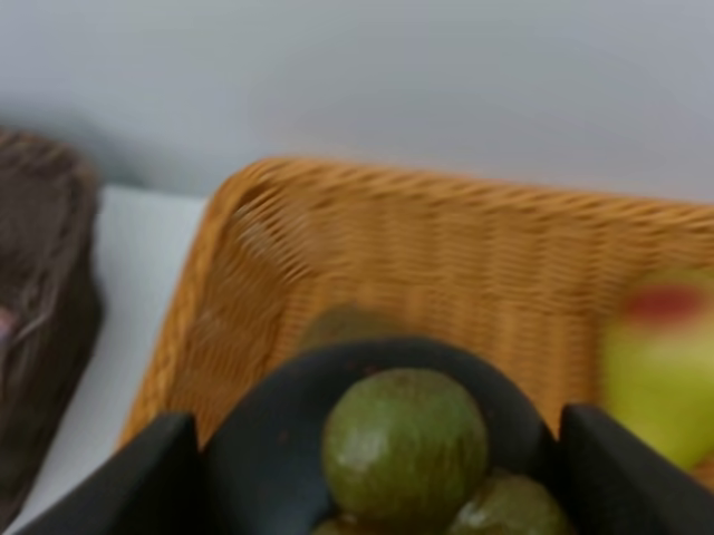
Operator: The round dark mangosteen at (258, 447) is how far from the camera (m)? Return JSON.
Robot: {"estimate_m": 0.099}
Operator: Estimate depth: the point at (541, 94). Answer in m. Return JSON.
Robot: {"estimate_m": 0.281}
Operator: Camera distance of the point at (90, 406) (m)? Return JSON.
Robot: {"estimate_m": 0.356}
Operator: Give the depth of the point at (308, 438) relative to the camera. Answer in m. Return JSON.
Robot: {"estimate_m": 0.097}
